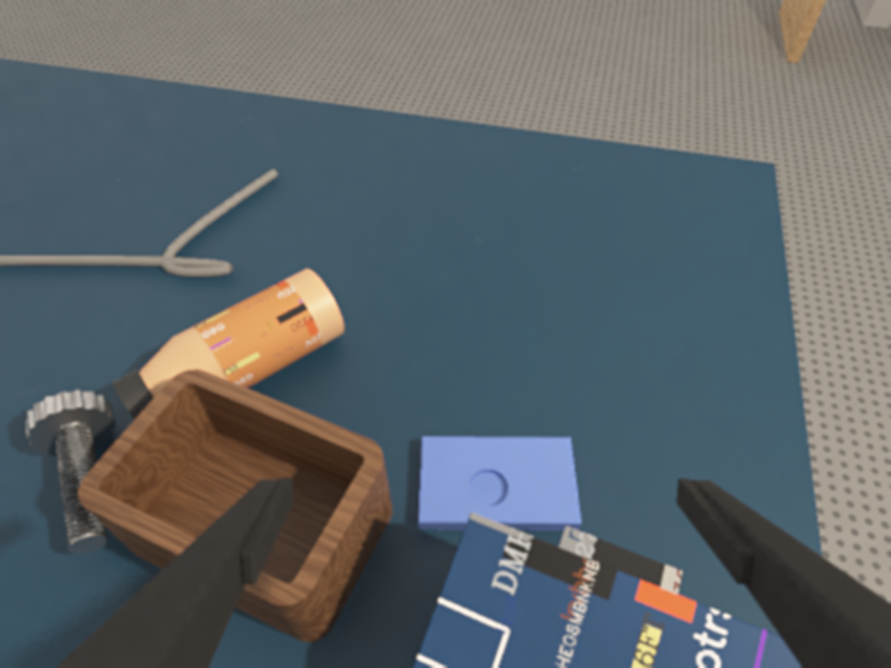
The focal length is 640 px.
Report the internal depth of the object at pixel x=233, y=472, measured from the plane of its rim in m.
0.045 m
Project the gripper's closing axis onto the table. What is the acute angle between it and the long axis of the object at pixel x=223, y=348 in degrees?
38 deg
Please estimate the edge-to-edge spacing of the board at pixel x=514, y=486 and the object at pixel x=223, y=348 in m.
0.079 m
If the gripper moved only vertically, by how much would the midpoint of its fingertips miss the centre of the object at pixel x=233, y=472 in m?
0.117 m
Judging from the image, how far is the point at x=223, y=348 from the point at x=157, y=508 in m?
0.082 m
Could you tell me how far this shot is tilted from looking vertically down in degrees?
39 deg
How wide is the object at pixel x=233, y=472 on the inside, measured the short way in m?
0.059 m
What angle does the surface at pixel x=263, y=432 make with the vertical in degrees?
0 deg
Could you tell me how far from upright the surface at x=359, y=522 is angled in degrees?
1 deg
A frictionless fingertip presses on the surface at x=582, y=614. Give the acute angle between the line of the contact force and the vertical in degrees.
20 deg
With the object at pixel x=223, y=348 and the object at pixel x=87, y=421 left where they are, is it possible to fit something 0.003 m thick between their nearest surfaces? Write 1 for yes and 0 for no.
1
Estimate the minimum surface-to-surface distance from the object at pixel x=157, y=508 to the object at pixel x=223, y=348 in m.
0.004 m
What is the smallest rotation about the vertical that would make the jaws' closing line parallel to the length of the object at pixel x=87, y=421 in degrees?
64 deg
